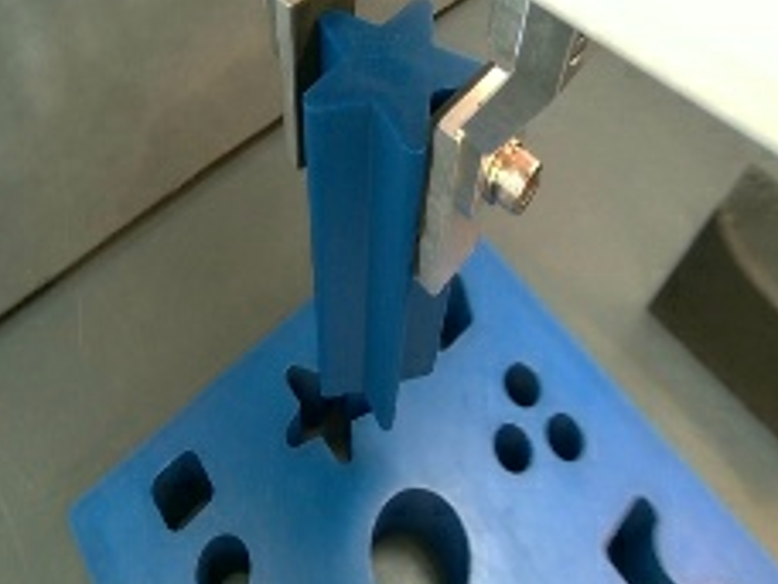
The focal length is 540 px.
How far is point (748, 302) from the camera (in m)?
0.289
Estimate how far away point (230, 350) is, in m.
0.320
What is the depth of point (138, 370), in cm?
31.2
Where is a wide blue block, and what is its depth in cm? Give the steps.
Position in the image: (595, 578)
Opposite edges: (93, 491), (704, 491)
Size in the image = 704 - 93 = 611 px
Real size ≈ 27.2 cm
Depth = focal length × real size / size in the image = 540 × 27.2 / 611 = 24.0 cm
